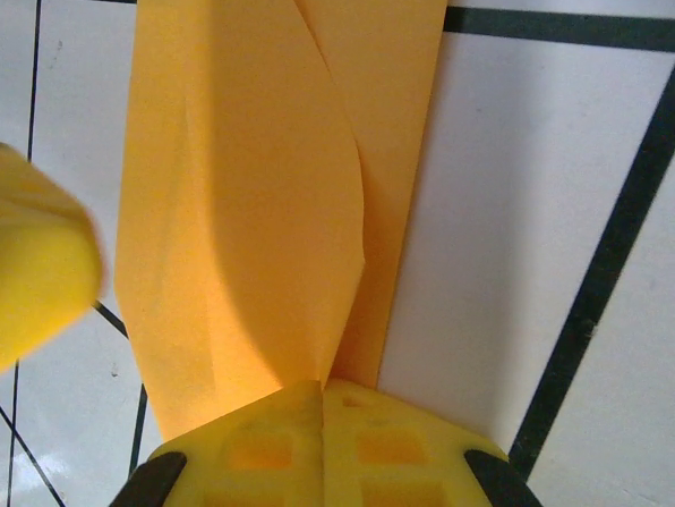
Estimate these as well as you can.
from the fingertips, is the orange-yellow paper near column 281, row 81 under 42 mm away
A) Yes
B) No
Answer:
B
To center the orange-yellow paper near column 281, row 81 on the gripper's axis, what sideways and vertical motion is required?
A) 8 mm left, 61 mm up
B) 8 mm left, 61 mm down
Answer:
A
